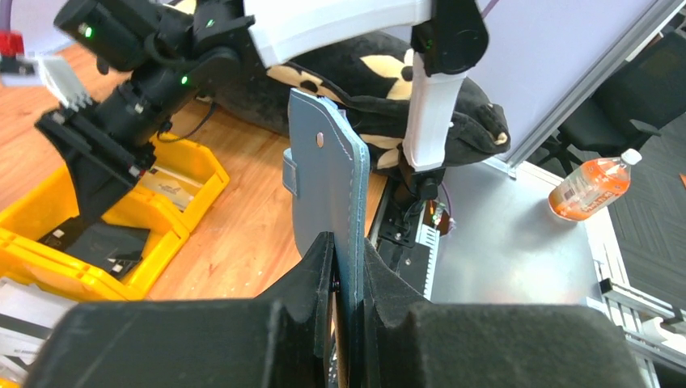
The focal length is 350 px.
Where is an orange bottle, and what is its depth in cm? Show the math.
Position in the image: (596, 183)
Edges: (584, 163), (609, 203)
Apparent size = √((609 - 584)² + (203 - 163)²) = 47 px
Real size ≈ 10.3 cm
Distance from the camera = focal length · real size / apparent size = 350 · 10.3 / 47 = 76.7 cm
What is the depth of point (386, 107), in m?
0.572
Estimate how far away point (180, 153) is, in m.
0.561
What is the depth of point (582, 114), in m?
2.174
